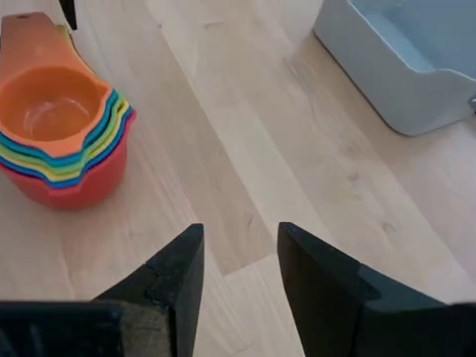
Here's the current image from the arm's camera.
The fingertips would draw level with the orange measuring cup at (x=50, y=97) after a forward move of 4in.
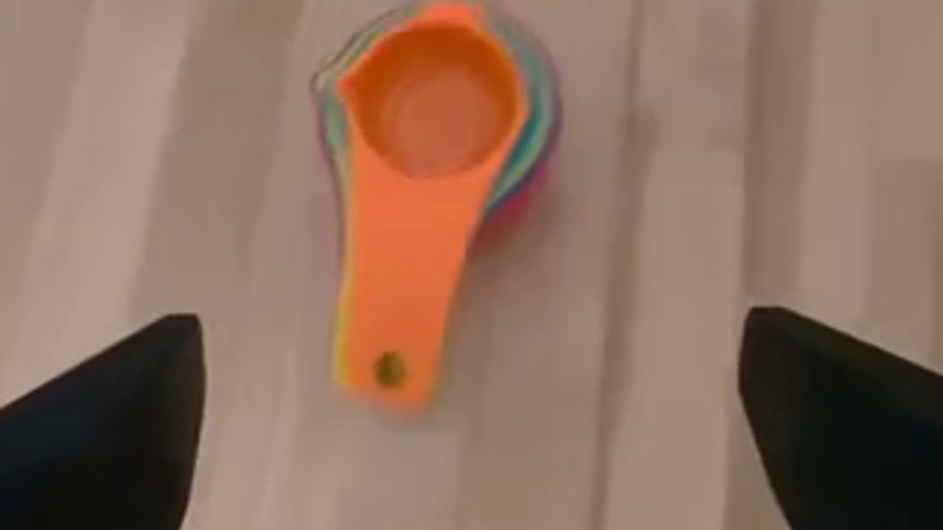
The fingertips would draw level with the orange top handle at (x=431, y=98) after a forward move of 9in.
